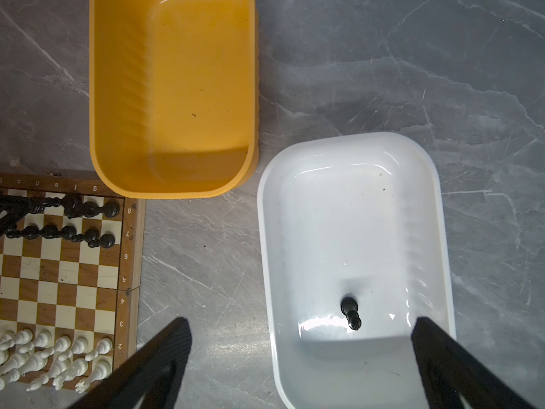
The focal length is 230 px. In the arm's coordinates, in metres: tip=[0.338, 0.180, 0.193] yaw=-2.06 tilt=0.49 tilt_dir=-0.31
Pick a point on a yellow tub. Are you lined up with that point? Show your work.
Yellow tub: pixel (175, 51)
Spot straight below the gripper: (312, 245)
Error right in the picture ~ -0.167 m
Error up in the picture ~ 0.223 m
Picture right, in the arm's axes = (cos(yaw), sin(yaw)) = (cos(-2.06), sin(-2.06)) = (-0.470, -0.883)
Picture up, in the arm's axes = (-sin(yaw), cos(yaw)) = (0.883, -0.470)
Move = error right * picture right + error up * picture up = -0.167 * (-0.470, -0.883) + 0.223 * (0.883, -0.470) = (0.275, 0.043) m
Goal = tip + move = (0.338, 0.180) + (0.275, 0.043) = (0.613, 0.223) m
Distance to move = sqrt(0.275**2 + 0.043**2) = 0.278 m
Lined up (within 0.02 m)? 0.278 >= 0.02, so no
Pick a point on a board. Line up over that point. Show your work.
Board: pixel (59, 286)
Spot straight below the gripper: (312, 245)
Error right in the picture ~ -0.307 m
Error up in the picture ~ -0.047 m
Picture right, in the arm's axes = (cos(yaw), sin(yaw)) = (cos(-2.06), sin(-2.06)) = (-0.470, -0.883)
Picture up, in the arm's axes = (-sin(yaw), cos(yaw)) = (0.883, -0.470)
Move = error right * picture right + error up * picture up = -0.307 * (-0.470, -0.883) + (-0.047) * (0.883, -0.470) = (0.103, 0.293) m
Goal = tip + move = (0.338, 0.180) + (0.103, 0.293) = (0.441, 0.473) m
Distance to move = sqrt(0.103**2 + 0.293**2) = 0.311 m
Lined up already (within 0.02 m)? 0.311 >= 0.02, so no
